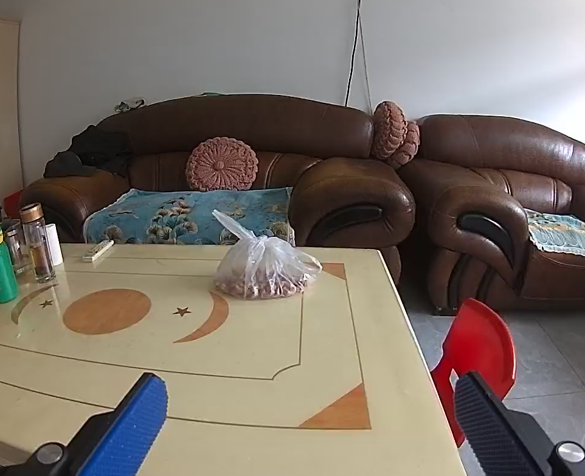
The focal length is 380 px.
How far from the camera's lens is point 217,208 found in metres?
1.569

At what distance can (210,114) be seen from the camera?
6.454ft

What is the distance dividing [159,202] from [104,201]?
1.182 ft

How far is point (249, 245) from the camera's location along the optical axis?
31.81 inches

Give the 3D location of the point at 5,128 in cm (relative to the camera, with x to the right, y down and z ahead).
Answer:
(-221.2, -89.7, 216.5)

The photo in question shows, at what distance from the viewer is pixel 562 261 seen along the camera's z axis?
4.383 ft

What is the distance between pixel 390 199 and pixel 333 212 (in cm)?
22.2

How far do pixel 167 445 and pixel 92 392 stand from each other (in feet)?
0.569

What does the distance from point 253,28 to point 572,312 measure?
2.426m

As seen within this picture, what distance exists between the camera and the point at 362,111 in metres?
2.001

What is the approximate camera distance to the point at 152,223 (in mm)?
1498

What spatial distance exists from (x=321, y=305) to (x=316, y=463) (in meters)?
0.401

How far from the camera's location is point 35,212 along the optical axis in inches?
31.15

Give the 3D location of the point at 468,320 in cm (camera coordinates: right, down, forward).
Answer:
(38.4, 17.5, 73.8)

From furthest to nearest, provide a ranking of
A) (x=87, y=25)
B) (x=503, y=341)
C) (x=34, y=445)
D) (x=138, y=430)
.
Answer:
1. (x=87, y=25)
2. (x=503, y=341)
3. (x=34, y=445)
4. (x=138, y=430)

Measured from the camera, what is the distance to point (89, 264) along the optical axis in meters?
0.956

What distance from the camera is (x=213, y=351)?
0.616 m

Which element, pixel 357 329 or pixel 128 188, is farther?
pixel 128 188

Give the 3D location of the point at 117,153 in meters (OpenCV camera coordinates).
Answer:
(-0.992, -0.492, 1.921)

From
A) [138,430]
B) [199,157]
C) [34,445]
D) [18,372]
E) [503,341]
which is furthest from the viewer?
[199,157]

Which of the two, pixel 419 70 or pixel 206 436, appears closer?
pixel 206 436

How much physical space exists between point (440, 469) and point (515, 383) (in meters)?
1.000

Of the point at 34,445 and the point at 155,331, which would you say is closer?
the point at 34,445
